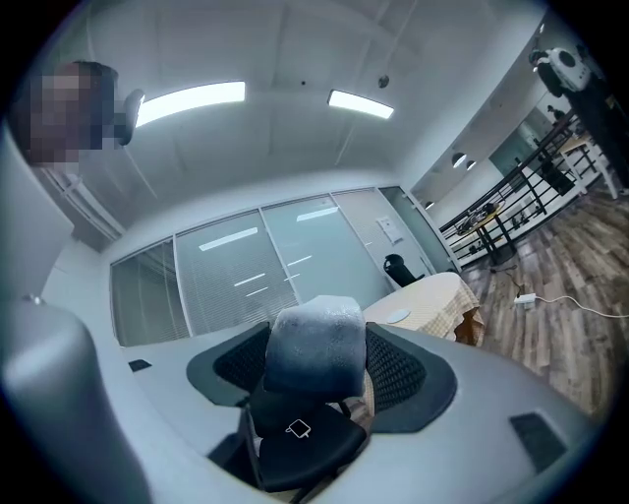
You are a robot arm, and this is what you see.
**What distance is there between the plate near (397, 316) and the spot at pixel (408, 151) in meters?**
approximately 3.53 m

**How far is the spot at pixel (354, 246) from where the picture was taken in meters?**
approximately 1.88 m

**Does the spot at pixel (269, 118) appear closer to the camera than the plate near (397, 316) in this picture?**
no

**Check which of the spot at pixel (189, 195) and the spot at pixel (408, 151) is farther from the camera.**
the spot at pixel (408, 151)

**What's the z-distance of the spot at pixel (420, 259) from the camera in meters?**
approximately 2.13 m

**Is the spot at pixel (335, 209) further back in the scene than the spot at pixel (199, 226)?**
yes

